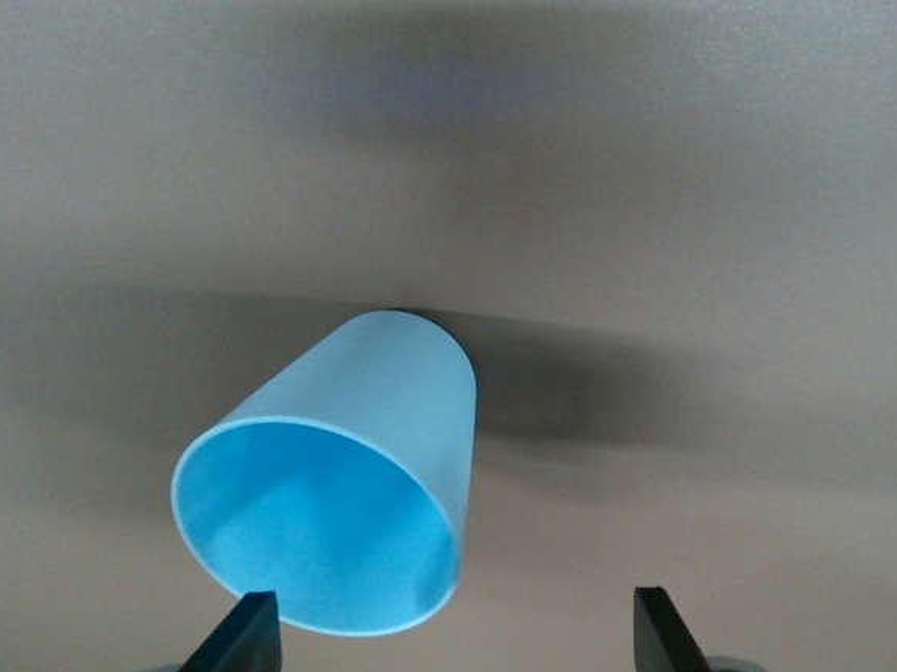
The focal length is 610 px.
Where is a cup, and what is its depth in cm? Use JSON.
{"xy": [323, 498], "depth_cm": 21.2}
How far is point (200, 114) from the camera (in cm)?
19.2
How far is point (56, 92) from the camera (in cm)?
19.6
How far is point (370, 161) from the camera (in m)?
0.192
